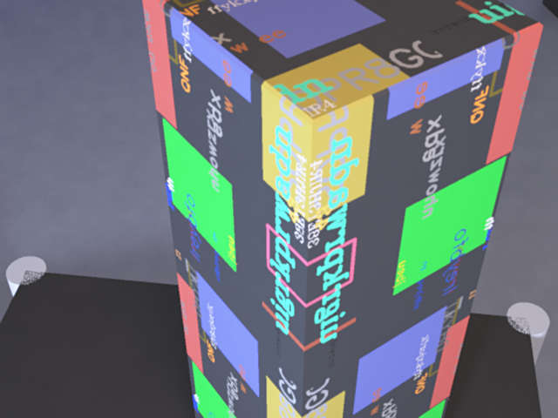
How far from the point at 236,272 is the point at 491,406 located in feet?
0.58

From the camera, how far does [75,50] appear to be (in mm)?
2589

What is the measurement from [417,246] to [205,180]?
0.06 m

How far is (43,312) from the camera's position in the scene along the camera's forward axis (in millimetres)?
382

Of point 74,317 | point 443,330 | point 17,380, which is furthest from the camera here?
point 74,317

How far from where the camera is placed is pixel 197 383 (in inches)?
11.76

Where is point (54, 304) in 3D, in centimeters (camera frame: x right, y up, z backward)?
(-10.9, -4.6, -38.6)

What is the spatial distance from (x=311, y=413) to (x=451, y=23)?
0.11 metres

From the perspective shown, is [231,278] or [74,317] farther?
[74,317]

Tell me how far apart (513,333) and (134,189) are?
70.24 inches

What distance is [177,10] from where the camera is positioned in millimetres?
184

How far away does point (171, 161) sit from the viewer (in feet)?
0.74

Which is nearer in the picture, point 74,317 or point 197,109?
point 197,109

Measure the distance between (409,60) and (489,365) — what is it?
22.7 cm

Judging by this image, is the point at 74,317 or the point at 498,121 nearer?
the point at 498,121

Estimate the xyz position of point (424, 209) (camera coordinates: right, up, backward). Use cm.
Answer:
(3.6, 0.0, -19.6)

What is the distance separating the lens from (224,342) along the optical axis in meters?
0.25

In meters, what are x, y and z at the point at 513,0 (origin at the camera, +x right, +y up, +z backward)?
(0.839, 0.749, -2.842)

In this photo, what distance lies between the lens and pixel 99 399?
0.35 metres

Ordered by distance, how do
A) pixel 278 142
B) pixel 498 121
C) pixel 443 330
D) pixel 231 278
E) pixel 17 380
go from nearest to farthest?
pixel 278 142
pixel 498 121
pixel 231 278
pixel 443 330
pixel 17 380

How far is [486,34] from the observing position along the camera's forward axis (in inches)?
6.94

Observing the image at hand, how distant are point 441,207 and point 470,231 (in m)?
0.02

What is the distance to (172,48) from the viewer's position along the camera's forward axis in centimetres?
19.3
